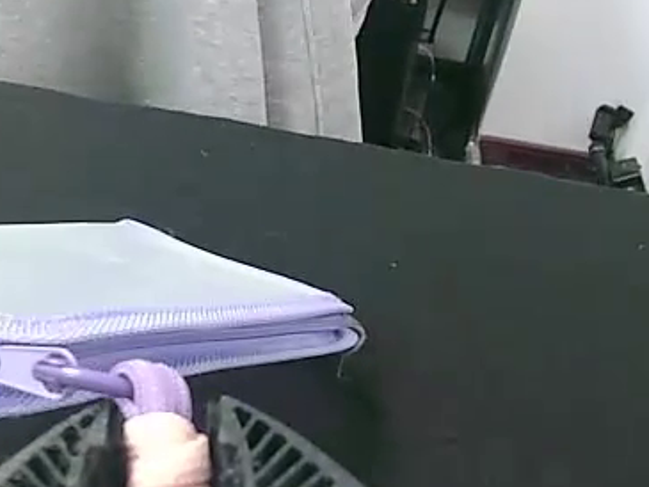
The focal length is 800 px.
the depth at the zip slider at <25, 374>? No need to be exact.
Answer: 16 cm.
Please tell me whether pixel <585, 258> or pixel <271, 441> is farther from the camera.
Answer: Pixel <585, 258>.
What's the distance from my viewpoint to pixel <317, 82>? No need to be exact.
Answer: 70 cm.
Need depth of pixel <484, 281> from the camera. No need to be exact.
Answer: 40 cm.
